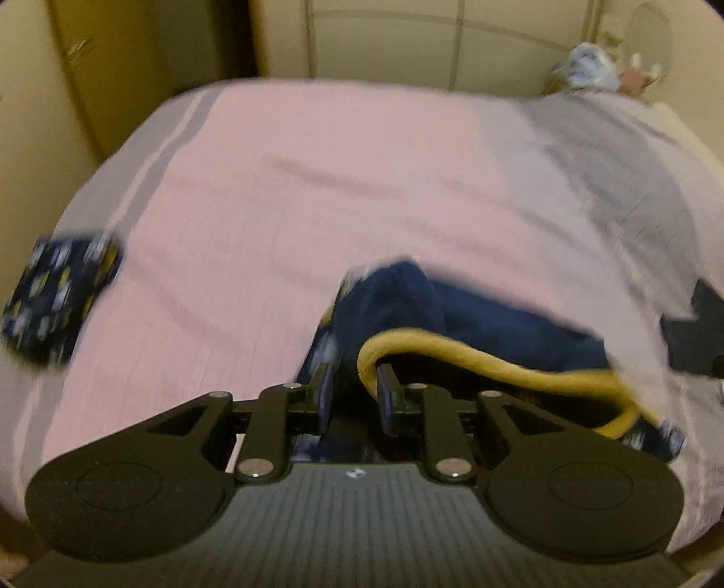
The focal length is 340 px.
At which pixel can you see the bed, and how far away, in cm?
(340, 181), 73.4 cm

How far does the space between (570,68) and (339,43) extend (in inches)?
48.50

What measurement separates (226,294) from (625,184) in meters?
1.004

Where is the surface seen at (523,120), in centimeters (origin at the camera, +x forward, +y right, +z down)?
(100.8, 60.7, -63.2)

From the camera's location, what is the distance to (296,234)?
0.645 meters

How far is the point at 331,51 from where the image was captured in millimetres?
1549

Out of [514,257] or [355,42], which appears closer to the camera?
[514,257]

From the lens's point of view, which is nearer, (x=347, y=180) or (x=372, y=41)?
(x=347, y=180)

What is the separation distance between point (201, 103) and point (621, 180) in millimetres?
1324

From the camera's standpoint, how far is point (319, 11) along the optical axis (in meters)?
1.363

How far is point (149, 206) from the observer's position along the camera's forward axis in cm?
69.6

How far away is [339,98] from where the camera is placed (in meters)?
1.019

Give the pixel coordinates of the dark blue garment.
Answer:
(493, 326)

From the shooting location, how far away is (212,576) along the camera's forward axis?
0.113 ft

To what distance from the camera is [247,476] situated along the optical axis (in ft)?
0.199

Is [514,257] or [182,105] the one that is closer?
[514,257]

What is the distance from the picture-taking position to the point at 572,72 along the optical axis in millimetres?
1165

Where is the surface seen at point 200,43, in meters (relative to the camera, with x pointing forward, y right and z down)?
(1.800, -1.108, -1.827)

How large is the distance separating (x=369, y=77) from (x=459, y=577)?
6.785 ft
